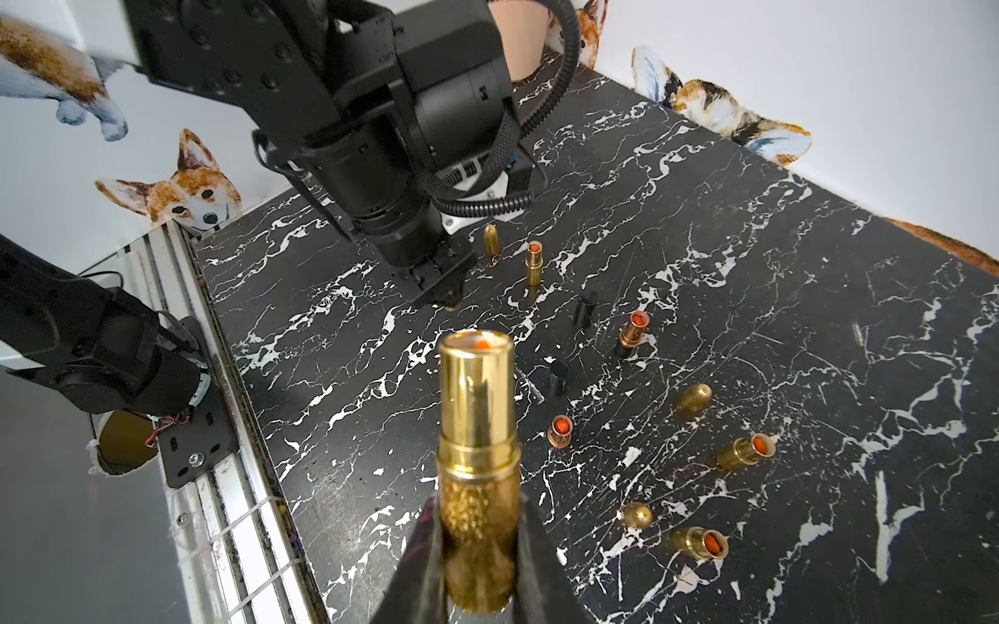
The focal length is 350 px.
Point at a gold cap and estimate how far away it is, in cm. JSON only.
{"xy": [480, 449], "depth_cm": 6.9}
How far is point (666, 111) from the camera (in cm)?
54.6
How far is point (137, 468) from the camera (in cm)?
37.1
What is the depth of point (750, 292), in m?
0.388
